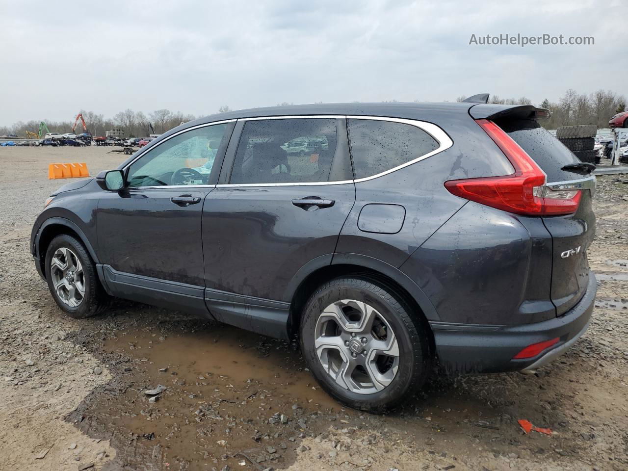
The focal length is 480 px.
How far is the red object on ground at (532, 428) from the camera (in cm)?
270.9
